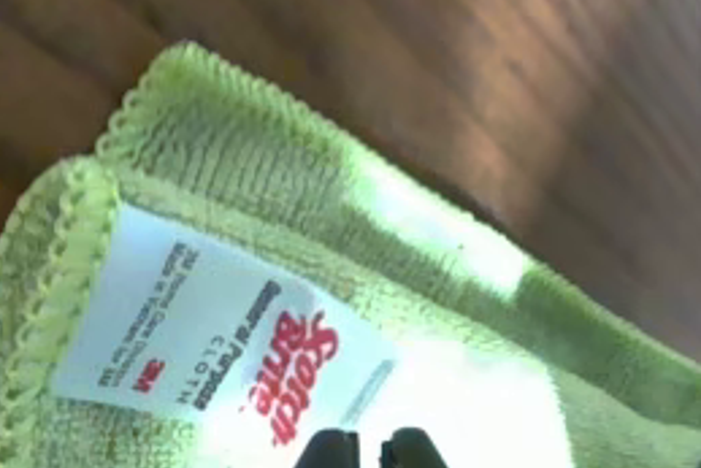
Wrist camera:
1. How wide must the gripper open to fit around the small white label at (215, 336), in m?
Approximately 0.022 meters.
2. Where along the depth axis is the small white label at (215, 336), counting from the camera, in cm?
Approximately 10.8 centimeters.
